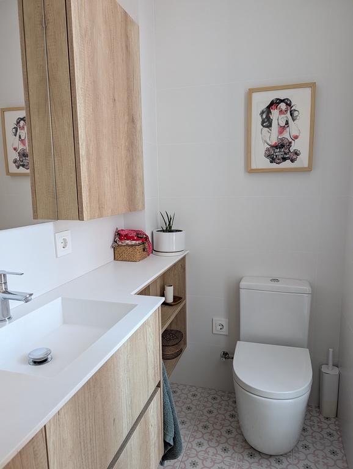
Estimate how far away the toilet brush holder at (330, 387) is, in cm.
179.8
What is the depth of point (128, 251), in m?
1.72
